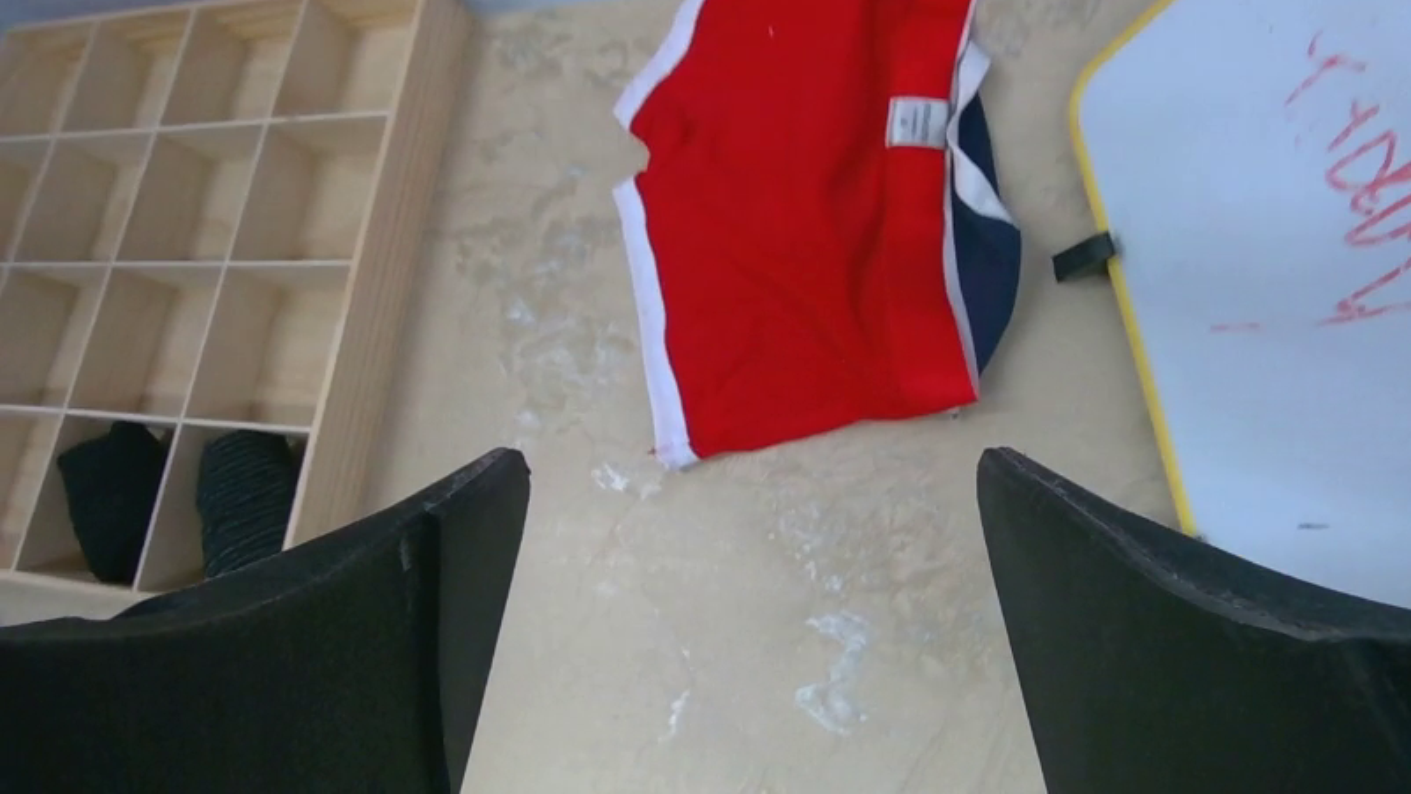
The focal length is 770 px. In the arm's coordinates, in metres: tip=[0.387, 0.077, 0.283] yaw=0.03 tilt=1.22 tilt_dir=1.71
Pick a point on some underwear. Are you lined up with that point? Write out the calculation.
Underwear: at (820, 235)
Spot straight below the gripper: (905, 563)
Offset right in the picture ≈ -0.034 m
Offset up in the picture ≈ 0.177 m
Picture right, in the arm's axes = (cos(yaw), sin(yaw)) = (cos(0.03), sin(0.03)) = (1.000, 0.030)
Picture up, in the arm's axes = (-sin(yaw), cos(yaw)) = (-0.030, 1.000)
Move = offset right · picture right + offset up · picture up = -0.034 · (1.000, 0.030) + 0.177 · (-0.030, 1.000) = (-0.039, 0.176) m
Target = tip + move = (0.387, 0.077) + (-0.039, 0.176) = (0.348, 0.253) m
Distance to move = √((-0.039)² + 0.176²) = 0.180 m
Lined up (within 0.02 m)? 0.180 ≥ 0.02, so no
